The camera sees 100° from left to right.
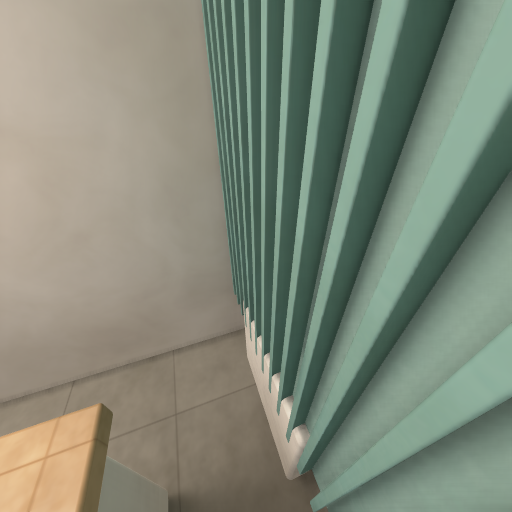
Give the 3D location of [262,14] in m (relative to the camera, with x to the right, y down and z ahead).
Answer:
(0.009, -0.341, 0.303)

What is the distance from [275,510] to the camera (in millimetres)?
912

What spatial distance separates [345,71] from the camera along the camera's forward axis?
0.219 meters

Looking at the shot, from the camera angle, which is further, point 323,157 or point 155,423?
point 155,423

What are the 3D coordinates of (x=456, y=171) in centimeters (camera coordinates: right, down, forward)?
(12.0, -5.1, 12.9)

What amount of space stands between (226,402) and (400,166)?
142.5cm

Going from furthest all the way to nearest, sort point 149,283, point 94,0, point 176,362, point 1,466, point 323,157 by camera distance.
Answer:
point 176,362
point 149,283
point 94,0
point 1,466
point 323,157

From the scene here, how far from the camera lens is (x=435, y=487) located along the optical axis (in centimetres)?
24.2

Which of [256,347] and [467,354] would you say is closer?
[467,354]

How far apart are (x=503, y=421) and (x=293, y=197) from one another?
338mm

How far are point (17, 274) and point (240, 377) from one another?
121.6 centimetres

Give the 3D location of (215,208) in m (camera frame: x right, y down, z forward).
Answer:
(-0.192, -0.225, 1.014)

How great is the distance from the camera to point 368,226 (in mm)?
243

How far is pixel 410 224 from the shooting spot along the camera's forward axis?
16.2 centimetres

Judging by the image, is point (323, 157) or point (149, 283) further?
point (149, 283)

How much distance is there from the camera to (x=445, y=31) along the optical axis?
152 mm

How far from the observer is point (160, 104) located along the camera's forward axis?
737mm

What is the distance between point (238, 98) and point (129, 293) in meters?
1.050

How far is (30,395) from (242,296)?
1.445 m

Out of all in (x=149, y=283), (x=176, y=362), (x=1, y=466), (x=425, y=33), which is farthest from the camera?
(x=176, y=362)

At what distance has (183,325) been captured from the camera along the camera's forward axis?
1391mm

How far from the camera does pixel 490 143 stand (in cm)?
11.6

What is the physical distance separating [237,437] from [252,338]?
0.571m
